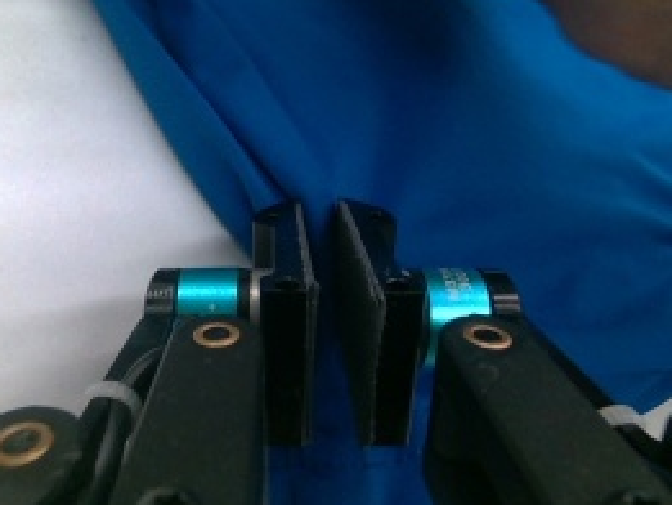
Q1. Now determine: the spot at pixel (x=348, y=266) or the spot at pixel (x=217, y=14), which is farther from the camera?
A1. The spot at pixel (x=217, y=14) is the more distant one.

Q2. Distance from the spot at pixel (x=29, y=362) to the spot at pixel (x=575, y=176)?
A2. Around 150 mm, point to point.

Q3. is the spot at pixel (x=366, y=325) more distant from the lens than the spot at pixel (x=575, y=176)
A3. no

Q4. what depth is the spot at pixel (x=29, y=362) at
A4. 89 mm, roughly.

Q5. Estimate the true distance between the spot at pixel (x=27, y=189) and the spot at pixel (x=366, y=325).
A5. Roughly 70 mm.

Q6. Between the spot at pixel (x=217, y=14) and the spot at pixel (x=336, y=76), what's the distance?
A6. That's roughly 33 mm.

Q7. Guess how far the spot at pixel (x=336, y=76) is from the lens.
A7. I'd say 141 mm.

